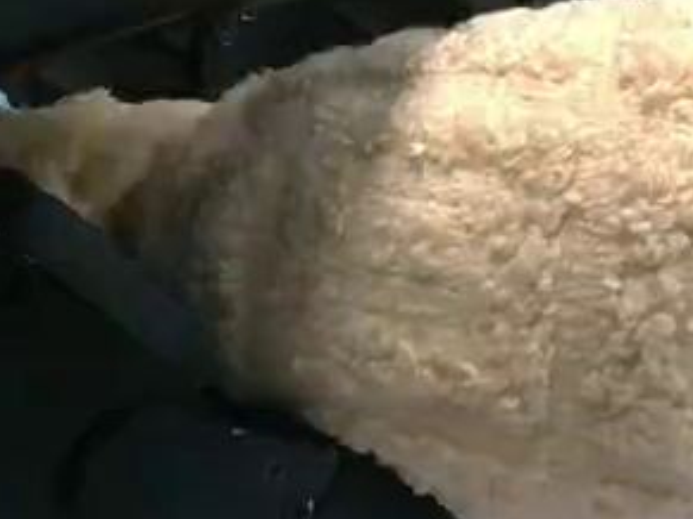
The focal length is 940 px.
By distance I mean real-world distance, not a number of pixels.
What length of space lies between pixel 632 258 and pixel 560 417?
0.017 metres

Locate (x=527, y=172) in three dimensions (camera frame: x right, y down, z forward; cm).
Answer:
(1.8, -0.9, 9.3)

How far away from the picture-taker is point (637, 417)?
0.092 metres

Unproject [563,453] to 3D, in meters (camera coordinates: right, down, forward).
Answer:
(0.022, 0.020, 0.095)

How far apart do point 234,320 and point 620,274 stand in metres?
0.041

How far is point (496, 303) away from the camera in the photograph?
93mm

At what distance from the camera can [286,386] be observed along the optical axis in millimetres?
101

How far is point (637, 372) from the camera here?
91 millimetres

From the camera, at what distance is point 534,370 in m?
0.093

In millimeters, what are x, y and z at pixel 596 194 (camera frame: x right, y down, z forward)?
(25, -7, 92)

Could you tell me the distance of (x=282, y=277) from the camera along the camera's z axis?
0.330 ft

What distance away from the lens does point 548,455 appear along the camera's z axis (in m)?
0.096

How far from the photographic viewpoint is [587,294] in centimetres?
9.1

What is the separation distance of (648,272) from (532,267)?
11mm

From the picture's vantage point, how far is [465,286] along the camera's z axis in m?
0.094
